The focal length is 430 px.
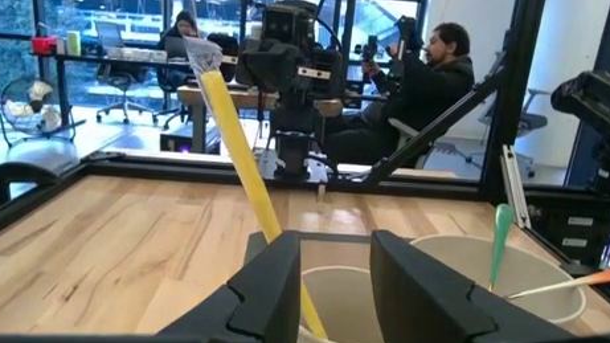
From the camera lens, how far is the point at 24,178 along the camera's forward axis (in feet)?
2.15

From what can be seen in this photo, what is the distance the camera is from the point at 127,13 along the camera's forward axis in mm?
4054

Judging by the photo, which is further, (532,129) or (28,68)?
(28,68)

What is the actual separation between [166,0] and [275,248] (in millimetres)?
4488

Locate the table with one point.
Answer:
(72, 246)

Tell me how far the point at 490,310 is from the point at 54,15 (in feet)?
15.91

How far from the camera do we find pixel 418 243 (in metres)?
0.44

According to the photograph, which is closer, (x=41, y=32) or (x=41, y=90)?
(x=41, y=90)

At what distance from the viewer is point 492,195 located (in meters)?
0.79

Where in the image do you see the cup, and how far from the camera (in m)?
(335, 313), 0.292 m

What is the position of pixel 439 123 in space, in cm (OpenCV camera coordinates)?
(24.1, -8.5, 76.9)

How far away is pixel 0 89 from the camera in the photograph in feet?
13.25

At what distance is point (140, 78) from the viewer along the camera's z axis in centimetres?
376.7

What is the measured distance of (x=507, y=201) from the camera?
77.5 centimetres

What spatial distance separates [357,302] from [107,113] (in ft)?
13.26

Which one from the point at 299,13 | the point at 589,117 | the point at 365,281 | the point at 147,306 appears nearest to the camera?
the point at 365,281

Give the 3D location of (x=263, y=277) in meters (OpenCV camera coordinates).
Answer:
(-0.007, 0.019, 0.077)

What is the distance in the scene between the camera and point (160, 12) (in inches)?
160.93

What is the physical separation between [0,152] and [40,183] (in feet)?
12.09
